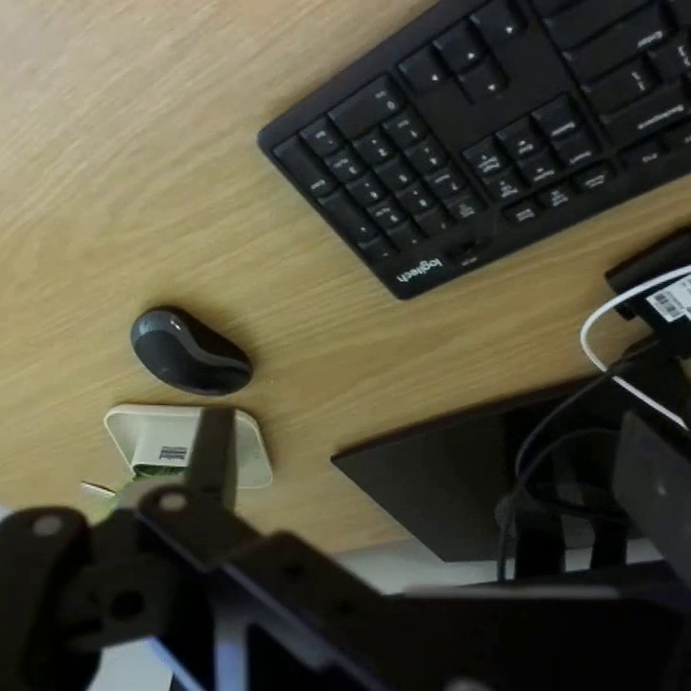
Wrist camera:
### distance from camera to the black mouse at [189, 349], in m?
Around 0.516 metres.

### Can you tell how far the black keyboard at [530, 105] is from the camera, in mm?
The camera is 346 millimetres from the black keyboard at [530, 105].

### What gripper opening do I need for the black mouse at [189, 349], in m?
It measures about 0.054 metres.

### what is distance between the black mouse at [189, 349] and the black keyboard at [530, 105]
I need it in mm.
285 millimetres or so.

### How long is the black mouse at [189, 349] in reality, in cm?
That's around 9.7 centimetres.

